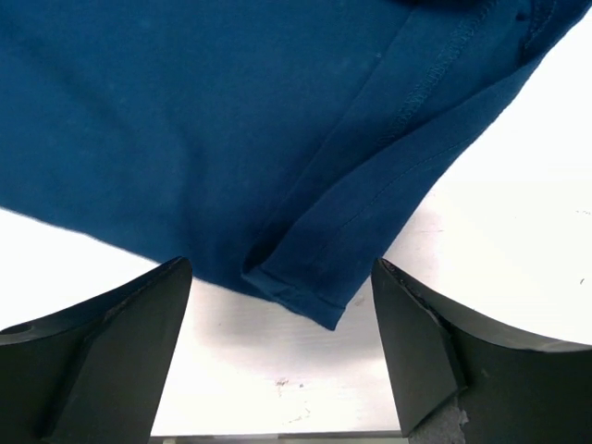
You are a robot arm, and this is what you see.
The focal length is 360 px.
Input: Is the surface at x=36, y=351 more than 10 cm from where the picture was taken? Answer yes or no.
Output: No
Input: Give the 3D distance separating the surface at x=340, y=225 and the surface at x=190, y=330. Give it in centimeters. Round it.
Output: It's about 10 cm.
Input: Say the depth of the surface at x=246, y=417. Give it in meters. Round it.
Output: I'd estimate 0.22 m.
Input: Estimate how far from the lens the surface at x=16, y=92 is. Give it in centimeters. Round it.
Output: I'd say 15 cm.
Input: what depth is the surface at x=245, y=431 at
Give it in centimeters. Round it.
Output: 23 cm.
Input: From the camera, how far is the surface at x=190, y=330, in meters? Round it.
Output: The depth is 0.20 m.
